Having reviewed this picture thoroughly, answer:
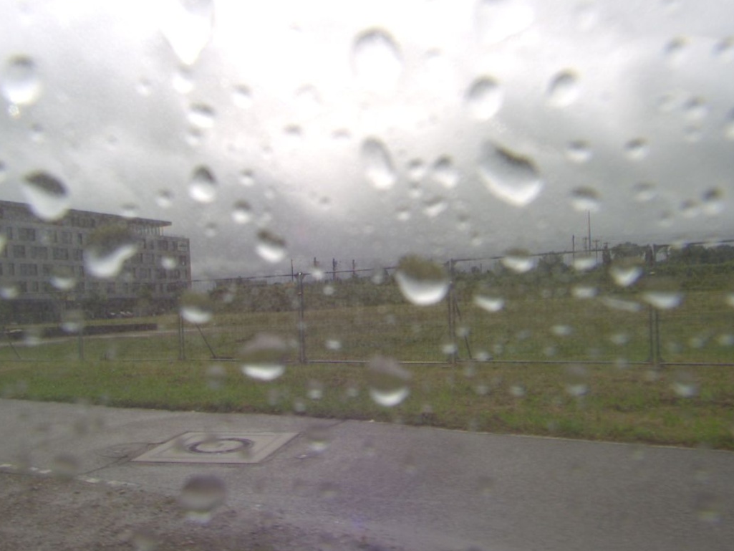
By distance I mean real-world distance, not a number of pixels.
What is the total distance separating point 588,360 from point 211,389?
25.3ft

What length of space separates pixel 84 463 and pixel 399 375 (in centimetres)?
629

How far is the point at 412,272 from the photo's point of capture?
45.1 ft

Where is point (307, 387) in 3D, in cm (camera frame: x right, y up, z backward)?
(-91, -164, -1052)

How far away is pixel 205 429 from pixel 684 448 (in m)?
4.79

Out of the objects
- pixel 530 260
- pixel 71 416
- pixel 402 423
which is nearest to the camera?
pixel 402 423

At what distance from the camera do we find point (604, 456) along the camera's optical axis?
599 centimetres

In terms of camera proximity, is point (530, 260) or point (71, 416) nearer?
point (71, 416)

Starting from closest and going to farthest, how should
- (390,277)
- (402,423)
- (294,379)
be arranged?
1. (402,423)
2. (294,379)
3. (390,277)

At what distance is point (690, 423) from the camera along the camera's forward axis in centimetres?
700

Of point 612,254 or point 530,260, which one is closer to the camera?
point 612,254

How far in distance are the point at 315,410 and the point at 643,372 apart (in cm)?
595

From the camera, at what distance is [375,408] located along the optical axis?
8.19 meters

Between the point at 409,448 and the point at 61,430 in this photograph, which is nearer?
the point at 409,448

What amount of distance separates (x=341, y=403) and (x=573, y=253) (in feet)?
17.5

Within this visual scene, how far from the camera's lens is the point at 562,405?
809cm

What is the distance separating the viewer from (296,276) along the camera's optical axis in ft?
49.8

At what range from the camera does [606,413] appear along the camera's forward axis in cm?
768

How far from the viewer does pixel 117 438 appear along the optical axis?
726 cm

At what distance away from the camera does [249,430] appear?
7459 millimetres

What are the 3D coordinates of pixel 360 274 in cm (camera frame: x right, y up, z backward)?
(-15, 2, -1446)

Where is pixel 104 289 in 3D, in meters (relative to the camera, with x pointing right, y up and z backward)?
(-6.88, -0.33, -18.00)

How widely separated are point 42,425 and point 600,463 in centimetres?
665
